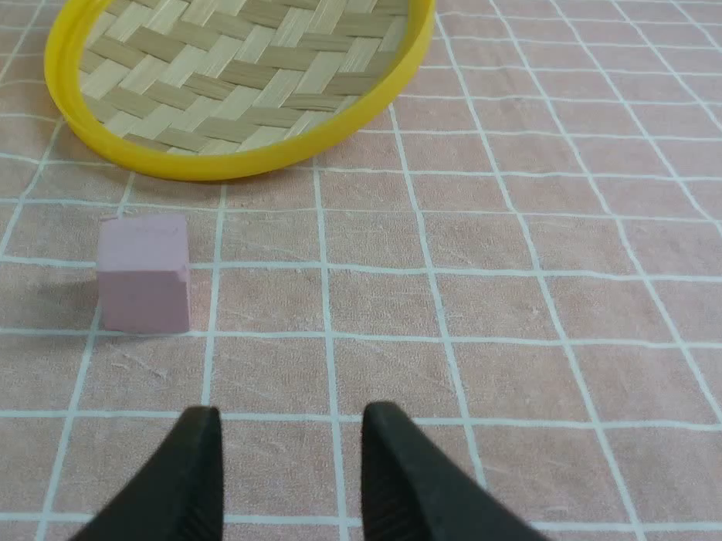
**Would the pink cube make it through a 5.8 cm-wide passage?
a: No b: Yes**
b: Yes

